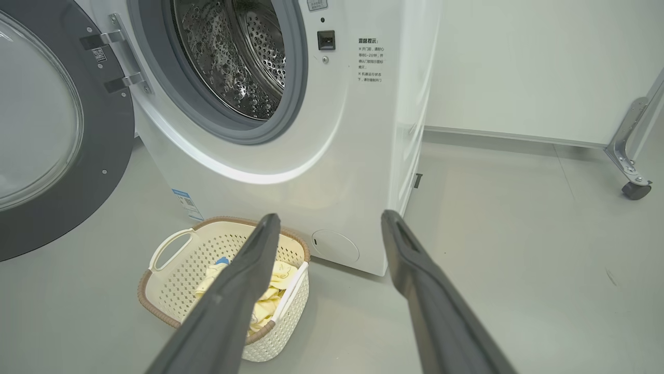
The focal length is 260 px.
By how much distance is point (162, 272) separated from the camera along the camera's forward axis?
0.487 meters

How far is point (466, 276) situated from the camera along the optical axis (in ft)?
1.825

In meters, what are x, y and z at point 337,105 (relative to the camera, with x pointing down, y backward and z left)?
(-0.111, -0.352, -0.008)

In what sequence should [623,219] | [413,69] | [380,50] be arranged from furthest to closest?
[623,219]
[413,69]
[380,50]

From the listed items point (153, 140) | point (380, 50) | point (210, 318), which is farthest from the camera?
point (153, 140)

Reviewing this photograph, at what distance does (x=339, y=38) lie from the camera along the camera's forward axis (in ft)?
0.994

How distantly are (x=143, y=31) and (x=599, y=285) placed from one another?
0.984 meters

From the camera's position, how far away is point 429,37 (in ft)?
1.434

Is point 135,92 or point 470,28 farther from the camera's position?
point 470,28

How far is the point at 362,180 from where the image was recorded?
0.402 meters

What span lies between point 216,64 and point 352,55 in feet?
1.353

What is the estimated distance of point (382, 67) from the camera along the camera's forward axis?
11.41 inches

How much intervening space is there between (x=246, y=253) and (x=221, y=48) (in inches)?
25.24

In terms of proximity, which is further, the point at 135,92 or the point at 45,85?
the point at 135,92

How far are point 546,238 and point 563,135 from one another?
1.367 ft

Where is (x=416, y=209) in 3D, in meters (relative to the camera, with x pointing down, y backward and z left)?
(0.062, -0.728, -0.238)

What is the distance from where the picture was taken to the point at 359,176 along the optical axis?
398 millimetres

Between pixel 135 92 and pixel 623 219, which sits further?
pixel 623 219

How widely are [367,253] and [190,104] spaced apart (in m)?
0.445

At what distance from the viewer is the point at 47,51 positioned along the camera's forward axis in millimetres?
356

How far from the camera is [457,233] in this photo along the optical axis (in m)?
0.649

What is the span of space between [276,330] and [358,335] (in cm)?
17.6

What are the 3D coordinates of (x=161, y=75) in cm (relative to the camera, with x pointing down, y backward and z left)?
(-20.2, -45.9, 30.8)
